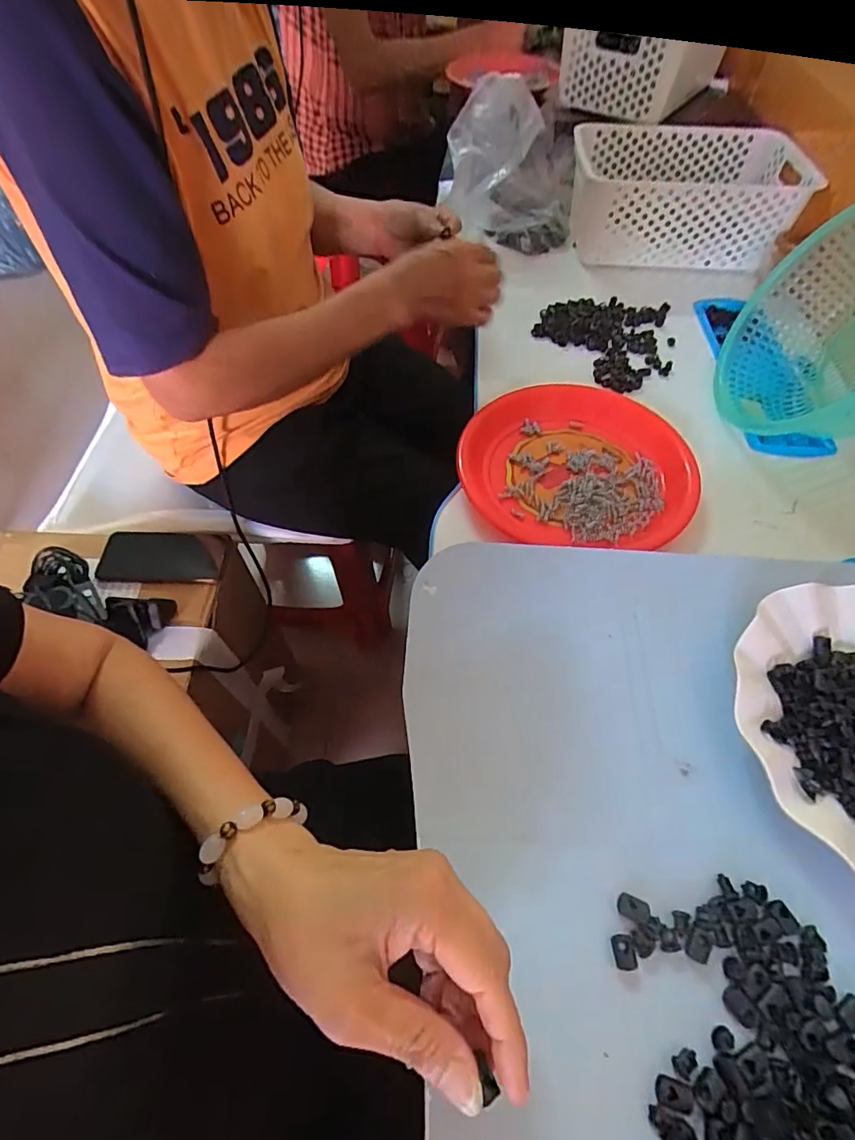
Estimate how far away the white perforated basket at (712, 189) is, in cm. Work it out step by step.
Opposite edges: (574, 175), (825, 184)
Actual span ≈ 36.1 cm
Span in pixels = √((825 - 574)² + (184 - 175)²) = 251 px
Focal length ≈ 520 px
Distance from the camera = focal length · actual span / span in pixels = 520 · 36.1 / 251 = 74.8 cm
